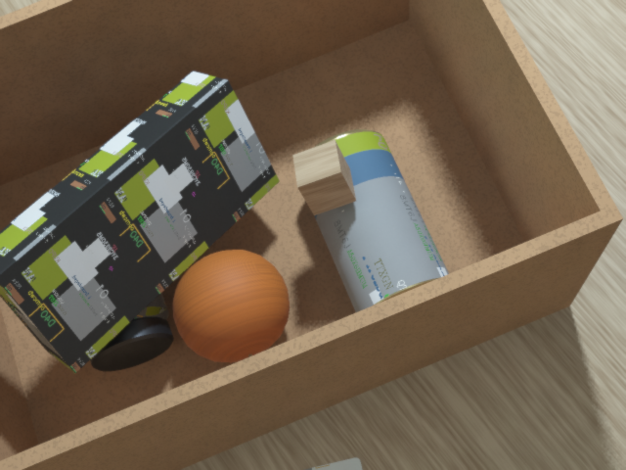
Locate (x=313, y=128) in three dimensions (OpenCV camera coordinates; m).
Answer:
(0.000, -0.079, 0.685)

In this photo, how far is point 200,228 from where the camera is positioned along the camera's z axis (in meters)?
0.592

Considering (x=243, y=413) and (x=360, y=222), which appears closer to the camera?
(x=243, y=413)

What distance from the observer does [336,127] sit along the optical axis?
2.241ft

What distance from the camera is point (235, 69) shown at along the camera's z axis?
2.219 feet

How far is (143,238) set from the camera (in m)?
0.564

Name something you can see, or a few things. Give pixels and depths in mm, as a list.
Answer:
- box [132,218]: 555 mm

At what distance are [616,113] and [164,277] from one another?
1.138 feet

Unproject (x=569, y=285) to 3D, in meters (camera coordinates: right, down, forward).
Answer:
(0.158, 0.031, 0.561)

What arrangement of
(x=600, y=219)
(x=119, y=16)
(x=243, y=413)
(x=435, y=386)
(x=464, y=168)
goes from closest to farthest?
1. (x=600, y=219)
2. (x=243, y=413)
3. (x=119, y=16)
4. (x=435, y=386)
5. (x=464, y=168)

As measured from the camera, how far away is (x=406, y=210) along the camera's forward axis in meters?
0.594

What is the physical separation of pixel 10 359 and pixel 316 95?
0.293 meters

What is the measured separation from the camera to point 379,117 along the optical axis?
0.682 metres

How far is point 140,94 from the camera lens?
65.9 cm

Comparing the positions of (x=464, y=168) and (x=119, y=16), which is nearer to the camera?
(x=119, y=16)

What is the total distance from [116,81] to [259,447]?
0.883 feet

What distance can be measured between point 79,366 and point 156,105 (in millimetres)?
171

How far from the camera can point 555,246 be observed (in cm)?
46.3
